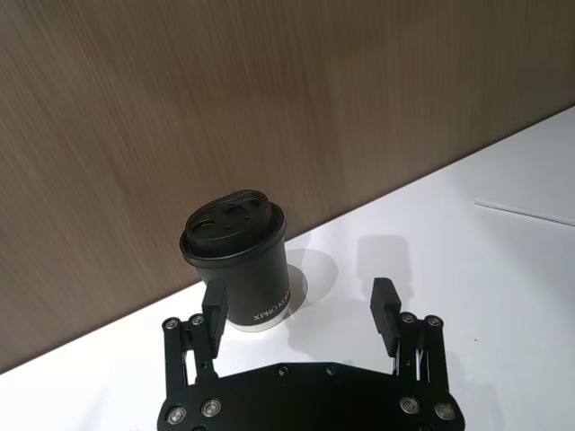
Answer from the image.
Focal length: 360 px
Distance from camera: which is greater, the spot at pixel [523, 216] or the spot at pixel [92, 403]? the spot at pixel [523, 216]
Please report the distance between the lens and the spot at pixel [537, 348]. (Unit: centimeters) 25 centimetres
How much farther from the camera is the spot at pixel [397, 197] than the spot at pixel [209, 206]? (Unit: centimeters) 16 centimetres
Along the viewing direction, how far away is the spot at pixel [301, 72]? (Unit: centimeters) 36 centimetres
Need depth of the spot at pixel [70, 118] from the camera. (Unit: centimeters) 29 centimetres
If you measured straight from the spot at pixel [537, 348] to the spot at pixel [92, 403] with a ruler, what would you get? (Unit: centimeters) 34 centimetres
